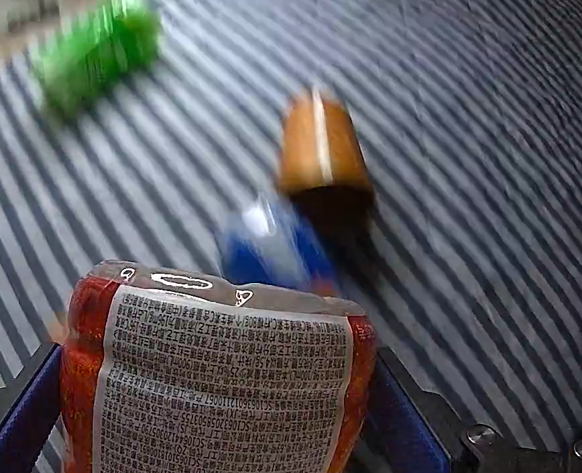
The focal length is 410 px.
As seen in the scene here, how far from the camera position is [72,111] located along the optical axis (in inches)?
12.47

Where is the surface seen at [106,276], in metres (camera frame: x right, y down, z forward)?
(-0.041, 0.009, 0.086)

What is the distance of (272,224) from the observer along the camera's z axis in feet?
0.796

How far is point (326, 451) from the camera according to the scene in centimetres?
8.8

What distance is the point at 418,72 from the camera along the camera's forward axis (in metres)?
0.393

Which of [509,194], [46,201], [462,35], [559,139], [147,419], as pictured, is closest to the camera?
[147,419]

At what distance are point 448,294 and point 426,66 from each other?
241 millimetres

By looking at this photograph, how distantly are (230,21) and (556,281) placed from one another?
411 millimetres

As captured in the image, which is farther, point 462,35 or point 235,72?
point 462,35

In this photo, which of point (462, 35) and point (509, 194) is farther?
point (462, 35)

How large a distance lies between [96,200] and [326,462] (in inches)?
10.77

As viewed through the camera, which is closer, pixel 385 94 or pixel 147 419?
pixel 147 419

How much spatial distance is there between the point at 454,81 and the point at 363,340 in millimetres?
390

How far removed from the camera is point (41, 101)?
32.4 centimetres

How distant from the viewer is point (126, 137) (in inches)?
12.58

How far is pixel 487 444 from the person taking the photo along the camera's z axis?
73mm

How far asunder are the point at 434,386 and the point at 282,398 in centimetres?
23.5

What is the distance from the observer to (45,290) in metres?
0.261

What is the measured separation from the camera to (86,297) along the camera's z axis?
83mm

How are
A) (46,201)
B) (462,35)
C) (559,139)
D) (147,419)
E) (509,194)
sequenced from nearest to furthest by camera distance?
(147,419)
(46,201)
(509,194)
(559,139)
(462,35)

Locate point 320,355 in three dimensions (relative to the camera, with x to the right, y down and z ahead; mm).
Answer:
(7, 25, 87)

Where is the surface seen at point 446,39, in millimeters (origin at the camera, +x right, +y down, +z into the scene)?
(190, -224, 420)

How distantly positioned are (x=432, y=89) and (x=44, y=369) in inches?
16.04
